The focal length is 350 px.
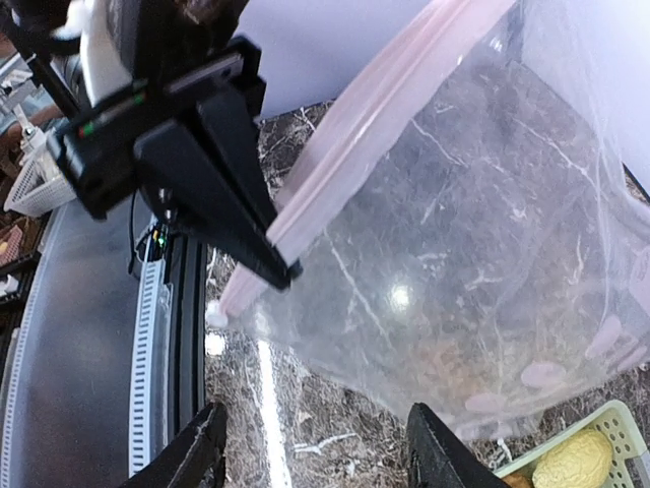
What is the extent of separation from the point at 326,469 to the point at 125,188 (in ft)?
1.097

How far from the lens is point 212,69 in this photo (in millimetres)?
129

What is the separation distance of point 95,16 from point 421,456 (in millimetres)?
165

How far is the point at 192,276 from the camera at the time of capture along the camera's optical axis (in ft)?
1.665

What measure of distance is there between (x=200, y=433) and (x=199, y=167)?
87 mm

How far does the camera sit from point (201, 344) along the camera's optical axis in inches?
17.30

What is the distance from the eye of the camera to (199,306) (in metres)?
0.474

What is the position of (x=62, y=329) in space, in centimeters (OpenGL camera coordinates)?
(-47.3, -15.9, -51.9)

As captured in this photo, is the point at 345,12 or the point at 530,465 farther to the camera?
the point at 345,12

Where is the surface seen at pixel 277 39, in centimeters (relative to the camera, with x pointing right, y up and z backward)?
(-7.5, 41.0, -61.1)

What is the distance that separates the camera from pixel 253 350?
417 millimetres

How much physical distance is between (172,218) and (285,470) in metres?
0.315

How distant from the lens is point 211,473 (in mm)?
79

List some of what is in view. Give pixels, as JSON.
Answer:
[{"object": "bag", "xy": [457, 255]}, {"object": "zipper", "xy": [345, 153]}]

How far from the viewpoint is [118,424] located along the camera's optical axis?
1.289 ft

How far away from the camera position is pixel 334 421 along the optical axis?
345 millimetres

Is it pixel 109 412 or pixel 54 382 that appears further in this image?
pixel 54 382

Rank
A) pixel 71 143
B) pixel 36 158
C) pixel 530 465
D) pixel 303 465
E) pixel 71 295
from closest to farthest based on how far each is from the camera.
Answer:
1. pixel 71 143
2. pixel 530 465
3. pixel 303 465
4. pixel 71 295
5. pixel 36 158
